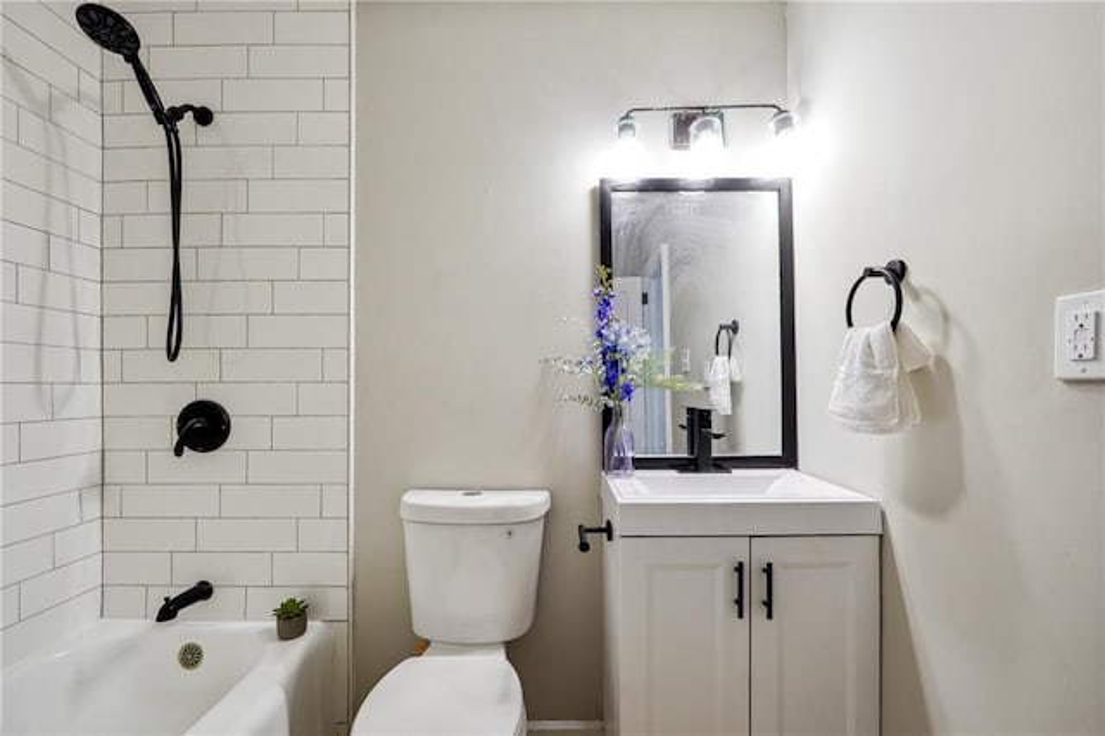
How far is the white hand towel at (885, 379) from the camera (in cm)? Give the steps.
Edges: (881, 322), (881, 434)
Actual size ~ 22.7 cm
Apparent size = 434 - 322 = 112 px
Focal length ~ 520 px
Distance from the camera = focal length * actual size / apparent size = 520 * 22.7 / 112 = 105.4 cm
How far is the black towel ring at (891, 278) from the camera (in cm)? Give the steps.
Edges: (894, 259), (894, 330)
Actual size ~ 15.6 cm
Apparent size = 330 - 259 = 71 px
Distance from the camera = focal length * actual size / apparent size = 520 * 15.6 / 71 = 114.3 cm
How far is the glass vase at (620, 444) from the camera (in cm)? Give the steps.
Edges: (619, 405), (619, 474)
Actual size ~ 21.5 cm
Apparent size = 474 - 405 = 69 px
Distance from the camera = focal length * actual size / apparent size = 520 * 21.5 / 69 = 162.0 cm
